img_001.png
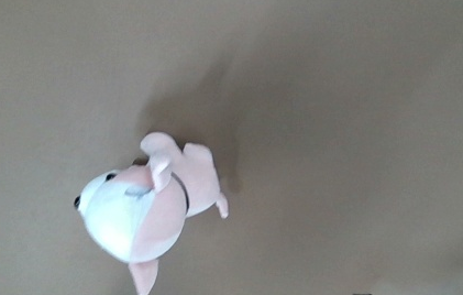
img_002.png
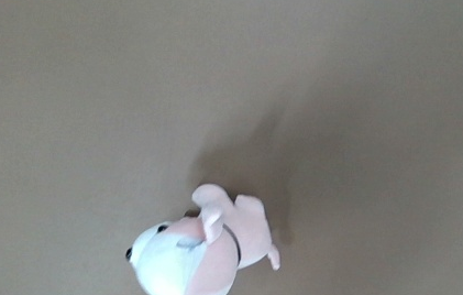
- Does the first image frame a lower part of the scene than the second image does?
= yes
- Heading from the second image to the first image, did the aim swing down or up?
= down
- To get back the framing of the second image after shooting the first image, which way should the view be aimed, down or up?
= up
